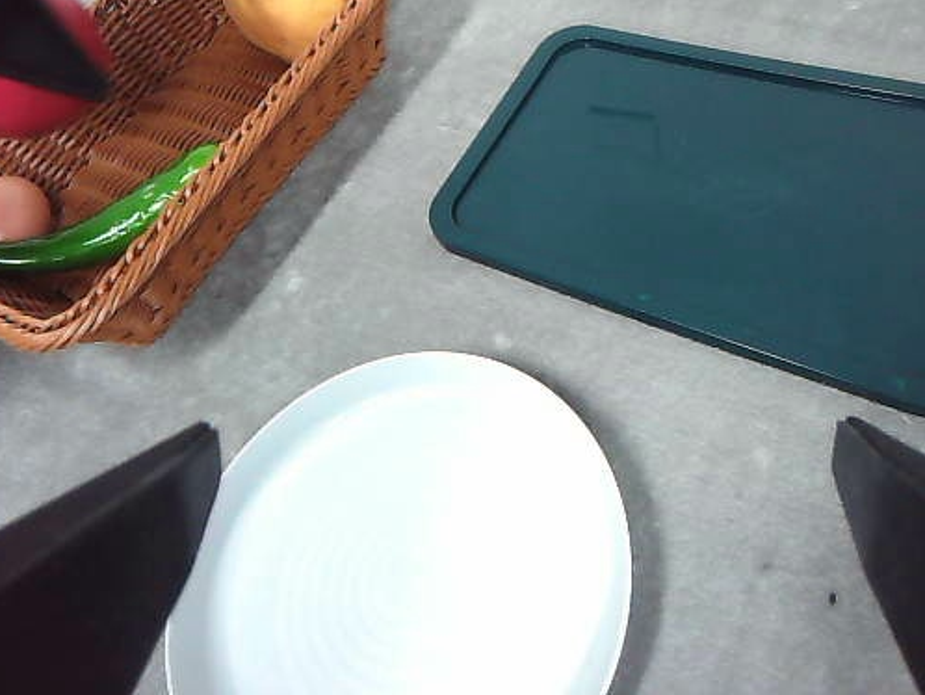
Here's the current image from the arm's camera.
Which way, left or right, is the correct direction to pan the camera to centre the pepper located at (86, 236)?
Answer: left
Compared with the spot now at the image centre, does the basket located at (316, 54) slip out of the picture earlier or later when the camera turns left?
Answer: later
If this photo were printed as a transparency, would the pepper located at (86, 236) appear on the right or left when viewed face-up?
Answer: left
To grab the basket located at (316, 54), should the gripper move toward the right or left side of the image?
Answer: left
